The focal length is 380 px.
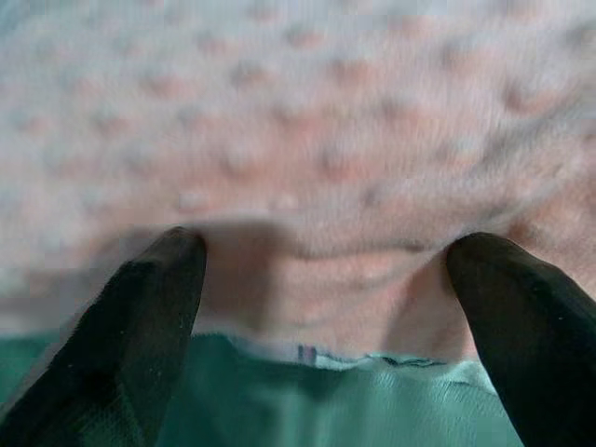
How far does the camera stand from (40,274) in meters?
0.117

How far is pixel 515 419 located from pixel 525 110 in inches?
2.66

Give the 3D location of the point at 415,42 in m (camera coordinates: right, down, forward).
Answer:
(0.029, -0.045, 0.095)

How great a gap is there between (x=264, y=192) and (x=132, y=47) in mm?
67

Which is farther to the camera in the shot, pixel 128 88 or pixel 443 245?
pixel 128 88

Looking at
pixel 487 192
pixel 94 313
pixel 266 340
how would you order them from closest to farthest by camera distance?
pixel 94 313
pixel 487 192
pixel 266 340

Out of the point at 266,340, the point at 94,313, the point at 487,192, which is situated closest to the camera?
the point at 94,313

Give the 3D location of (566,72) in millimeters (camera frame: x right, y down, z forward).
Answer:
(61, -34, 87)

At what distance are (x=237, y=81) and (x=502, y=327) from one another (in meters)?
0.090

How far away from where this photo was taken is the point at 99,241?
0.114 m

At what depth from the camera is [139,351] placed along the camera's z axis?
63 mm

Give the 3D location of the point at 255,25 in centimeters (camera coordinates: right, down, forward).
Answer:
(-1.3, -5.6, 11.0)

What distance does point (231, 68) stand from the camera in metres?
0.109

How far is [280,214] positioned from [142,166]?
0.047 metres

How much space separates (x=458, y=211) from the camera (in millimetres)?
89

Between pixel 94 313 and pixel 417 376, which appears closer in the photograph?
pixel 94 313

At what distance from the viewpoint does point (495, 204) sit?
88 millimetres

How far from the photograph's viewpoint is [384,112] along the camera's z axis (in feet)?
0.313

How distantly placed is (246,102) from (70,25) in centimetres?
7.6

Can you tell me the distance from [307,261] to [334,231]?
0.011 metres

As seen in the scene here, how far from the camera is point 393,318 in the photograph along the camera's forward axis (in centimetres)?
10.6

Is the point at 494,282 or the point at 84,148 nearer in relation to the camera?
the point at 494,282

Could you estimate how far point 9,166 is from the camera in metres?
0.123
